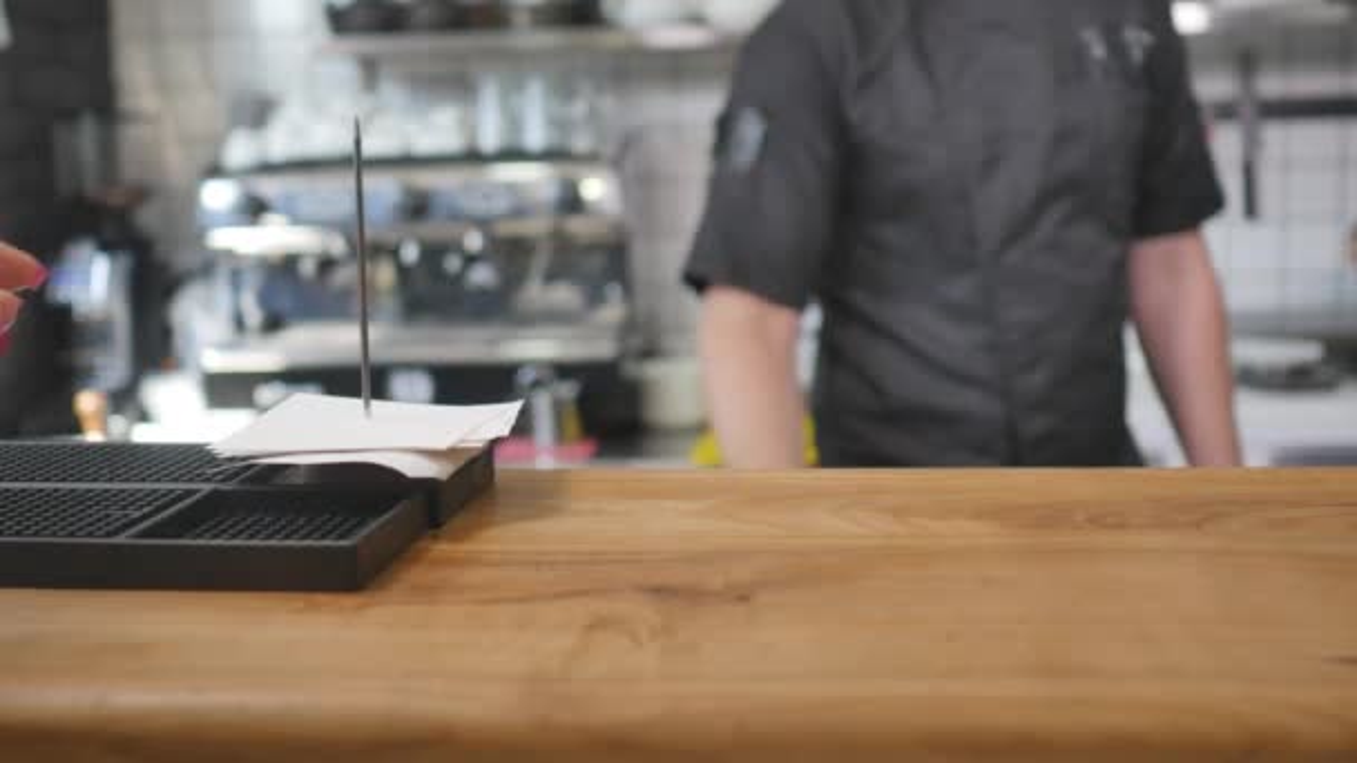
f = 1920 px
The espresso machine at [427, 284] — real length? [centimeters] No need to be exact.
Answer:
74
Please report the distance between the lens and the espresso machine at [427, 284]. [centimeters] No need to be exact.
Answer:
350
